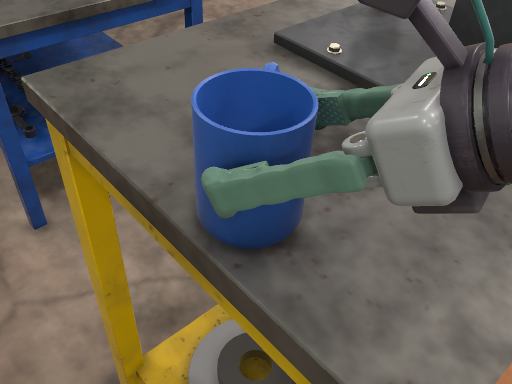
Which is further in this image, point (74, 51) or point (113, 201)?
point (74, 51)

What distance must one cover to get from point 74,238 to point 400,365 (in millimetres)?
1281

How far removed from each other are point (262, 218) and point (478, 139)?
15.3 cm

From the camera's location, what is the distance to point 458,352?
0.293m

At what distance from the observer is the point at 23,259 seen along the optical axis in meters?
1.346

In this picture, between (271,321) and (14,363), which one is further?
(14,363)

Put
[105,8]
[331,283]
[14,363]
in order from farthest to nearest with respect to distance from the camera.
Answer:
[105,8]
[14,363]
[331,283]

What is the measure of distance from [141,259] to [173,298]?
0.166 meters

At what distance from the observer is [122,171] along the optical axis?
0.405m

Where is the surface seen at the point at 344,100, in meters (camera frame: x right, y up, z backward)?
(0.059, 0.061, -0.327)

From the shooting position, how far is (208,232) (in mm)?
358

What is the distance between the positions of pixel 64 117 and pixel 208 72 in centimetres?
16.1

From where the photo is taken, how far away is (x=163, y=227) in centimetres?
38.3

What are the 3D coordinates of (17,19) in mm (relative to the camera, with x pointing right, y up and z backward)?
(-531, 384, -1091)

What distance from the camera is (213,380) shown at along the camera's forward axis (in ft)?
2.848

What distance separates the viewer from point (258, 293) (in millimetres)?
319

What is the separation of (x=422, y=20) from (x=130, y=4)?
46.62 inches

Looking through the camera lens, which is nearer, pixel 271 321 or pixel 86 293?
pixel 271 321

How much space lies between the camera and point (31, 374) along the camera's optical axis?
110.2 cm

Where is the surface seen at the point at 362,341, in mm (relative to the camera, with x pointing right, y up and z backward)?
(64, -90, -296)

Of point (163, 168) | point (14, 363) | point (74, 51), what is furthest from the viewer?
point (74, 51)

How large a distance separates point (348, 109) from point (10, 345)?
1.123 metres

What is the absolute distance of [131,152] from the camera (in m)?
0.425
